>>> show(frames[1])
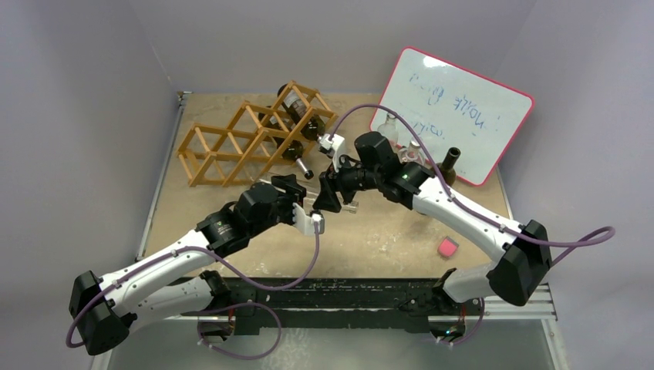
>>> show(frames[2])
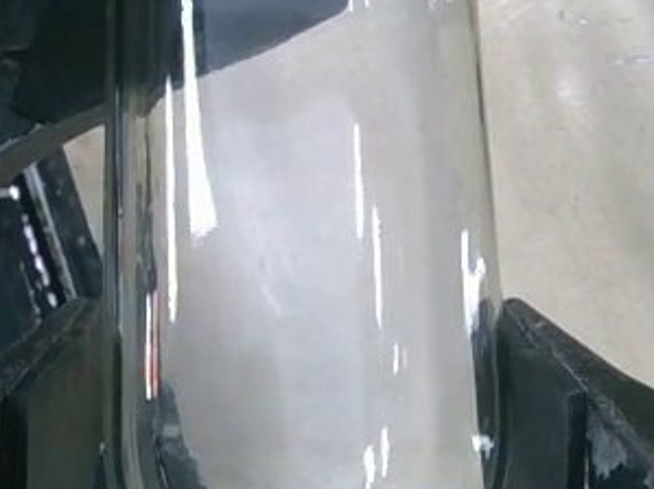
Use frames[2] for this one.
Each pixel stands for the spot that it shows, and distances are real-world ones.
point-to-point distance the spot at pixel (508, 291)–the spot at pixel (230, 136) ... 22.9 cm
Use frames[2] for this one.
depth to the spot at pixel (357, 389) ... 12.3 cm
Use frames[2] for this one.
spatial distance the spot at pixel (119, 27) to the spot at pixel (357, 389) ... 6.6 cm
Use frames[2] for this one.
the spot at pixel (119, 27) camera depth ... 14.4 cm
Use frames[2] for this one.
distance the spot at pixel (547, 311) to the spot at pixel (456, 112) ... 21.3 cm
